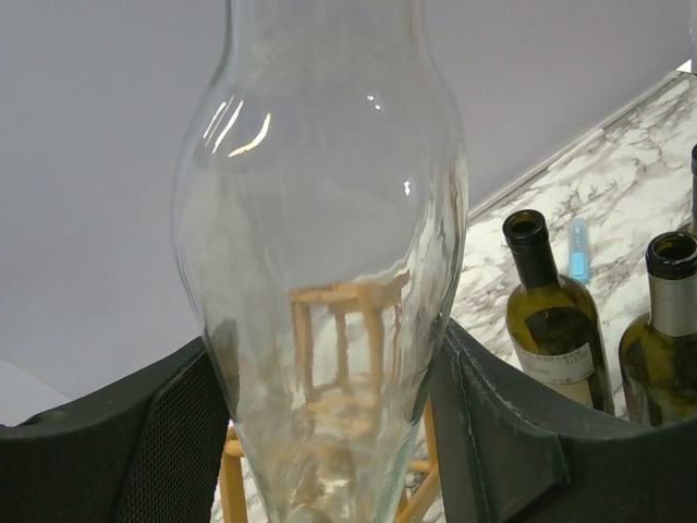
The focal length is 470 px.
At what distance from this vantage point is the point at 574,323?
367mm

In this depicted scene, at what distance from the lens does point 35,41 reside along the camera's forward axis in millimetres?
499

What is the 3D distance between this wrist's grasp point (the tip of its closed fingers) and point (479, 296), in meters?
0.566

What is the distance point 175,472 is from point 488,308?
2.012ft

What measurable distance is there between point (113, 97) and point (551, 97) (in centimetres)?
64.9

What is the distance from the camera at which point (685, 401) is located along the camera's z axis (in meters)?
0.310

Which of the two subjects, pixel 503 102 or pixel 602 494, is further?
pixel 503 102

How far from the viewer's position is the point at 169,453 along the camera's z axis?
87 mm

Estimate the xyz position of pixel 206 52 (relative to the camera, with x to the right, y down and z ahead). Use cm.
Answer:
(-16.9, -24.7, 56.3)

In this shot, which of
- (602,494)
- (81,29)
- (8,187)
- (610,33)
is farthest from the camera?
(610,33)

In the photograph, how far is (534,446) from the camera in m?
0.061

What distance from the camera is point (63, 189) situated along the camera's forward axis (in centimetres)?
58.4

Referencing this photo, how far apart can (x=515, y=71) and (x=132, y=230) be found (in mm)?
609

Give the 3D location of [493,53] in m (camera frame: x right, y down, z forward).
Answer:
(0.216, -0.307, 0.695)

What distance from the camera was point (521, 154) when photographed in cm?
80.3

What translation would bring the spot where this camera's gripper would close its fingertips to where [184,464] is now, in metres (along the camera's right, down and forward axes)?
(-0.028, 0.020, -0.054)

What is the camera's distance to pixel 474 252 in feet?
2.446

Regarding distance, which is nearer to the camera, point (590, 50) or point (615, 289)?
point (615, 289)

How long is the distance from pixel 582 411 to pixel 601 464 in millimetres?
31

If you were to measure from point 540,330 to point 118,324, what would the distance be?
0.592m

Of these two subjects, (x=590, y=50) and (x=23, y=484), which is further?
(x=590, y=50)

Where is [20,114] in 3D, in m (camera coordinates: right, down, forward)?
(-0.365, -0.163, 0.528)

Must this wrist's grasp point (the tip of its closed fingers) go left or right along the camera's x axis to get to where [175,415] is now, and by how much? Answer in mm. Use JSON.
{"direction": "left", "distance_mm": 28}

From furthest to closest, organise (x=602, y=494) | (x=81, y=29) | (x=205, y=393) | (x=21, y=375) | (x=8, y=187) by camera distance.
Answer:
(x=21, y=375), (x=8, y=187), (x=81, y=29), (x=205, y=393), (x=602, y=494)

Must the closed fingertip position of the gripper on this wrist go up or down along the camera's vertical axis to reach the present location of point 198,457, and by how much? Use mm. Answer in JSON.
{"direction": "down", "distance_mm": 23}

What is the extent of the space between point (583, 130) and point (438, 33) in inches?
13.73

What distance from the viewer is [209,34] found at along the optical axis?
55.3 cm
